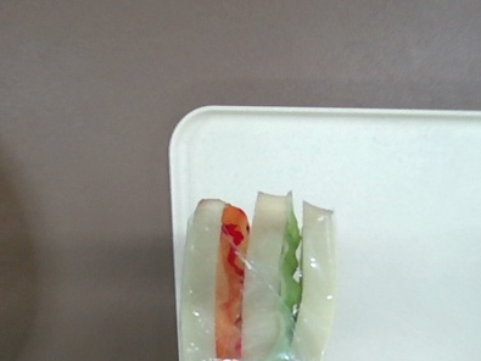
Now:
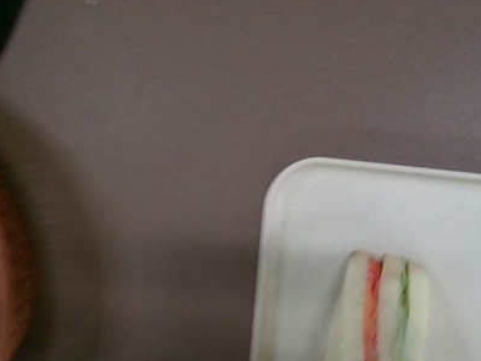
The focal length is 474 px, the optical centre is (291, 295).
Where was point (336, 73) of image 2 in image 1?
[216, 31]
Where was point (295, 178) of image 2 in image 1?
[193, 126]
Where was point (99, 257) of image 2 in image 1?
[24, 217]
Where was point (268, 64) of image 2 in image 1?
[156, 26]
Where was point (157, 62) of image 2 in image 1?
[54, 30]
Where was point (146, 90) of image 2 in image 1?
[48, 57]
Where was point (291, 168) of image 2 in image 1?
[188, 117]
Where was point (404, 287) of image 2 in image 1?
[294, 209]
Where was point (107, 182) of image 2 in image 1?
[22, 146]
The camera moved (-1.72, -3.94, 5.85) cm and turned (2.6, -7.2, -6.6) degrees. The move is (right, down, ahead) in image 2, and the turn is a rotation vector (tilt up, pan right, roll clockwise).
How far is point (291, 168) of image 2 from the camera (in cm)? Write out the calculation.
Same point in image 1: (188, 117)
Lens distortion: small
With the camera's turn undone = (188, 117) rotated by (-2.6, 7.2, 6.6) degrees = (269, 137)
Disparity in y = 137 - 168 = -31 px
Pixels from centre = 137 - 295 = -158 px
Depth = (focal length * move down - pixels from centre * move ahead) / disparity = (474 * (-3.94) - (-158) * 5.85) / (-31) = (-1867.56 - (-924.3)) / (-31) = -943.26 / (-31) = 30.4 cm
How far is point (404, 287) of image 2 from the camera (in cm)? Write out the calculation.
Same point in image 1: (294, 209)
Lens distortion: small
With the camera's turn undone = (294, 209) rotated by (-2.6, 7.2, 6.6) degrees = (362, 235)
Disparity in y = 235 - 287 = -52 px
Pixels from centre = 235 - 295 = -60 px
Depth = (focal length * move down - pixels from centre * move ahead) / disparity = (474 * (-3.94) - (-60) * 5.85) / (-52) = (-1867.56 - (-351)) / (-52) = -1516.56 / (-52) = 29.2 cm
